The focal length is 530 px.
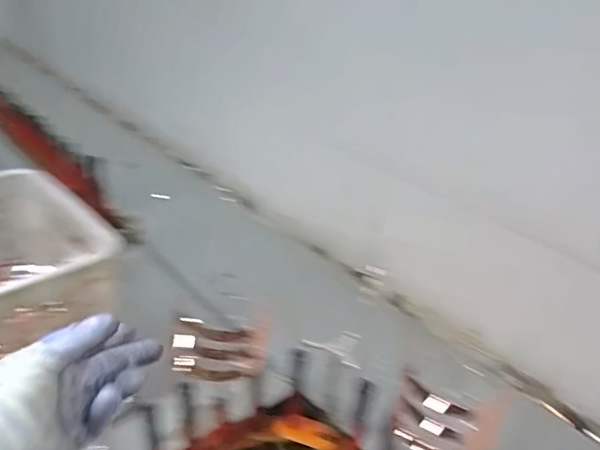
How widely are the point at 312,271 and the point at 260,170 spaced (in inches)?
15.14

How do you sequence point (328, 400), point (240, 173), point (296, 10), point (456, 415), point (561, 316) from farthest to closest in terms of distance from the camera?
point (240, 173) > point (296, 10) > point (561, 316) > point (328, 400) > point (456, 415)

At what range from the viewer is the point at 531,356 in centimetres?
123.6

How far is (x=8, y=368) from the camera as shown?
35.7 cm

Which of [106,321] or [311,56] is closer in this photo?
[106,321]

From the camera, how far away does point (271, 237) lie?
131.5 centimetres

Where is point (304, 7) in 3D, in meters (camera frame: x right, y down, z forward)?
(0.013, -0.555, 1.356)

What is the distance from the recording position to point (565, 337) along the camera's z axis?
3.862 ft

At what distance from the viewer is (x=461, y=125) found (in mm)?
1275

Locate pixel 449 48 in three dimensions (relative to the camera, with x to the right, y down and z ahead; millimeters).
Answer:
(352, -414, 1240)

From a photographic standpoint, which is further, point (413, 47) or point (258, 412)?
point (413, 47)

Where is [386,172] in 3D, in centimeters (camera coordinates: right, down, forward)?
(22.2, -13.5, 135.8)

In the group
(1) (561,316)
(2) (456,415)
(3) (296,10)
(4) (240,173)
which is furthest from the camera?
(4) (240,173)

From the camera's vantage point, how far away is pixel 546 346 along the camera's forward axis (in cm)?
121.0

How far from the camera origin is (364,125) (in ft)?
4.465

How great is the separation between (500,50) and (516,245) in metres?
0.449

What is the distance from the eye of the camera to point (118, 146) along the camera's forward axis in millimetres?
1696

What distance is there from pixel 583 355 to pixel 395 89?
0.749 metres

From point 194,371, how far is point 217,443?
144mm

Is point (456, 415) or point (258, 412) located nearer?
point (456, 415)

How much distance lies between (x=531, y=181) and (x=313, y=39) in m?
0.647

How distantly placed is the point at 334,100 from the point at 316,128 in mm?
88

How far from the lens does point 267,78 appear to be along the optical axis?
1490mm
